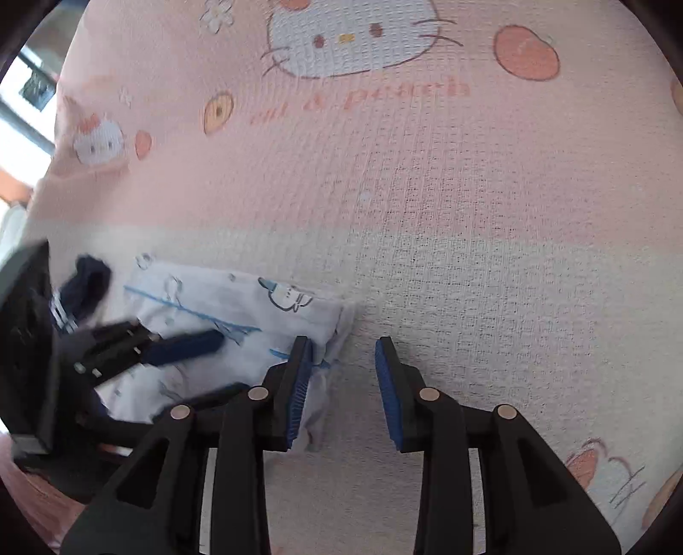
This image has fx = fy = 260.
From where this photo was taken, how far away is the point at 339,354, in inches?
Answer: Depth: 5.4 in.
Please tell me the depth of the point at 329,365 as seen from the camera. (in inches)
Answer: Looks like 5.4 in.
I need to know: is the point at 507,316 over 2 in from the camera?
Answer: Yep
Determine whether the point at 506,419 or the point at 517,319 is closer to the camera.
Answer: The point at 506,419, I think.
